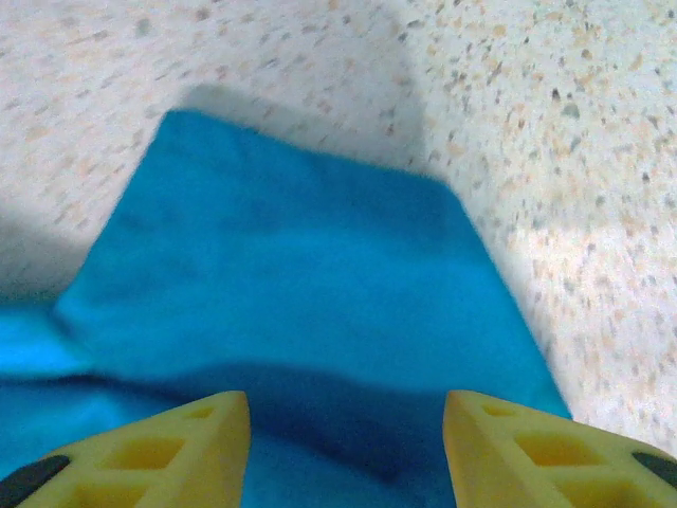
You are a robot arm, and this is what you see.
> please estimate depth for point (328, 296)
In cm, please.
About 14.1 centimetres.
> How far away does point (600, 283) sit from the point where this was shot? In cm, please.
About 13.6 centimetres.
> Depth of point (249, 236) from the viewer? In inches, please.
About 5.4 inches.
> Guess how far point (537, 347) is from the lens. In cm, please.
About 14.0 centimetres.
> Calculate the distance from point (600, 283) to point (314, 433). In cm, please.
About 11.1 centimetres.
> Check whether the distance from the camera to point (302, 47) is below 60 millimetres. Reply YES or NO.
NO.
